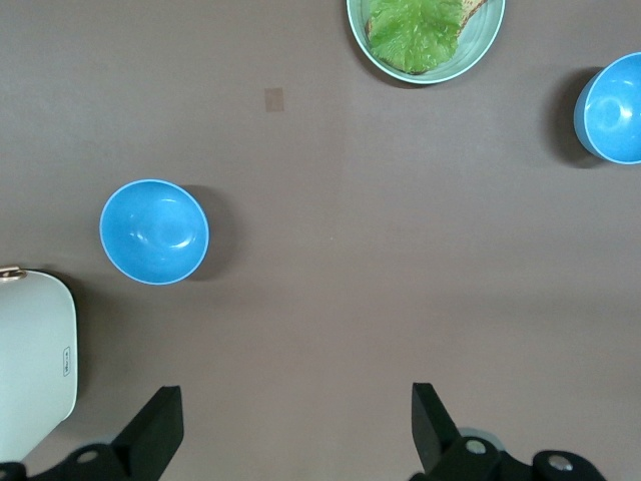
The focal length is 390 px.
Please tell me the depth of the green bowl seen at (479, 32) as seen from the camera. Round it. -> 49 cm or so.
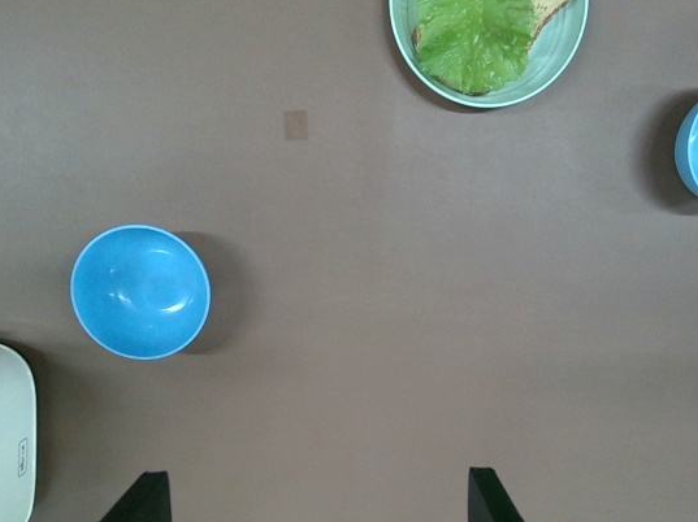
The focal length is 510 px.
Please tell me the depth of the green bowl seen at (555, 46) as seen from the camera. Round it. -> 51 cm or so.
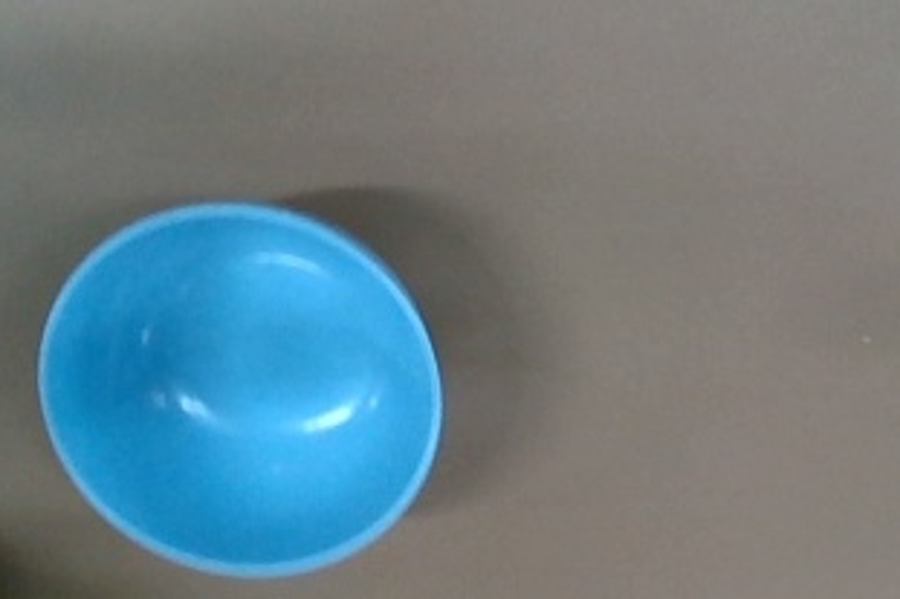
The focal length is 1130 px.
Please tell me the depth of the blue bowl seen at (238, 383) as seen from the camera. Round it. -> 42 cm or so.
